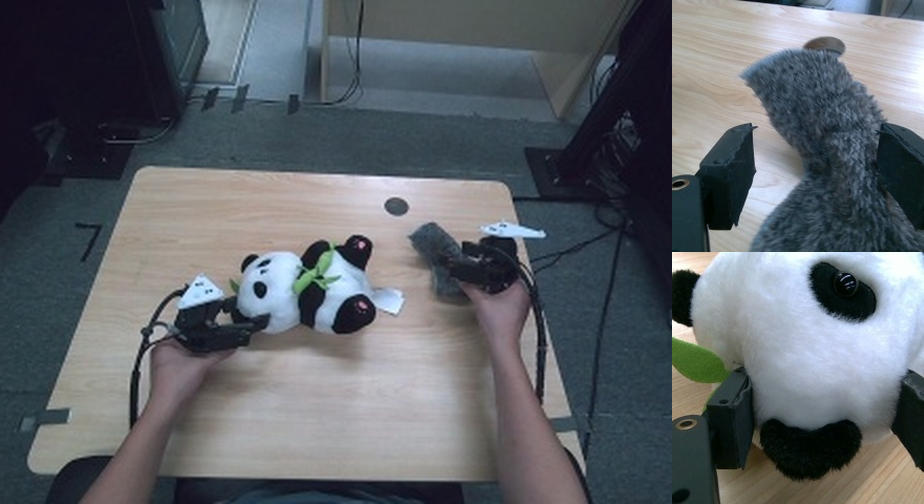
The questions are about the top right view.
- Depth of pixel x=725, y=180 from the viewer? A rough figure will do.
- about 0.07 m
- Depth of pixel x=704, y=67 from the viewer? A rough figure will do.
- about 0.28 m
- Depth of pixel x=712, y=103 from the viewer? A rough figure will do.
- about 0.23 m
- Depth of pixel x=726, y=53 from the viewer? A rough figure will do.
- about 0.29 m
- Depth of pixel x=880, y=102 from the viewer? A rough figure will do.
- about 0.21 m
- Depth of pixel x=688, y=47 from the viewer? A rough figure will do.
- about 0.31 m
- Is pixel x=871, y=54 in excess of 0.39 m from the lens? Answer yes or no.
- no
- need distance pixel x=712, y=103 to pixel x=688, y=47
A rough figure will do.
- about 0.13 m
